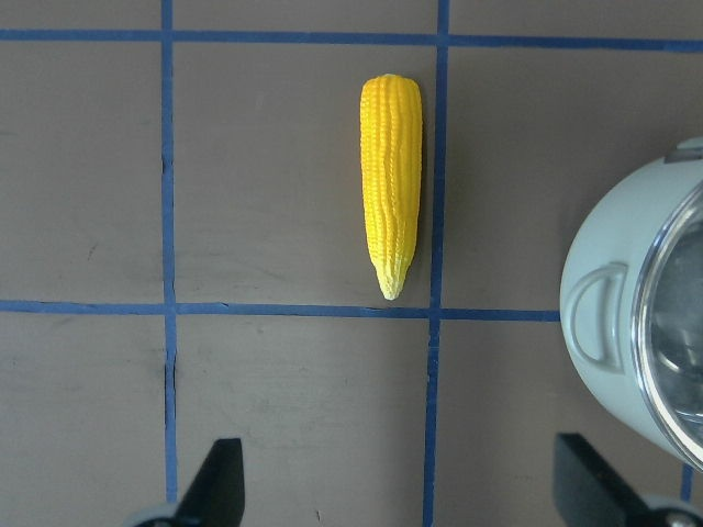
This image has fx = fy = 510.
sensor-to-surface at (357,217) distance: 45.2 cm
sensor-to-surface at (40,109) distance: 44.5 cm
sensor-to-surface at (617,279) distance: 33.1 cm
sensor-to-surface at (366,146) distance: 41.2 cm
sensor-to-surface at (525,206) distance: 44.9 cm
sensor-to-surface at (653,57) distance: 43.6 cm
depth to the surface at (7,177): 45.1 cm
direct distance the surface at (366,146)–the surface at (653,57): 26.2 cm
